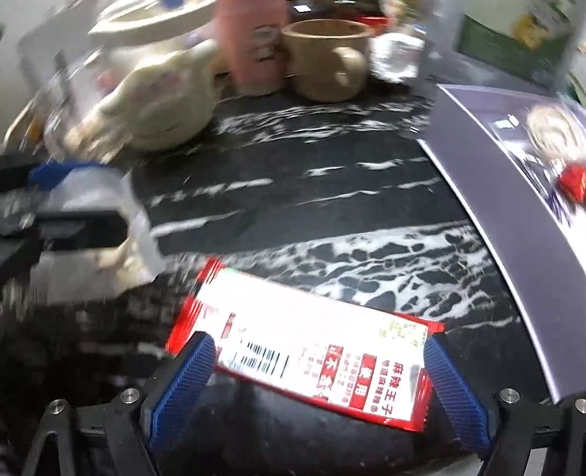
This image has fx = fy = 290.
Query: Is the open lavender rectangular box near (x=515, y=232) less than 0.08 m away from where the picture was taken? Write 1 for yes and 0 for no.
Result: 0
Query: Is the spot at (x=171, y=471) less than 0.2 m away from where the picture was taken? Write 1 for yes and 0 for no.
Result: 1
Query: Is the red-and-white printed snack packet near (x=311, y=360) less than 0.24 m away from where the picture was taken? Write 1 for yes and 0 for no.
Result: 1
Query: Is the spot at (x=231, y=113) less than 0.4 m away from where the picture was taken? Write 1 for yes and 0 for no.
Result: 1
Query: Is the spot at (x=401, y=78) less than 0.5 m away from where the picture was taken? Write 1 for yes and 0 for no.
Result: 1
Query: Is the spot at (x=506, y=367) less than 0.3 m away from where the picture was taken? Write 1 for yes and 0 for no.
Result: 1
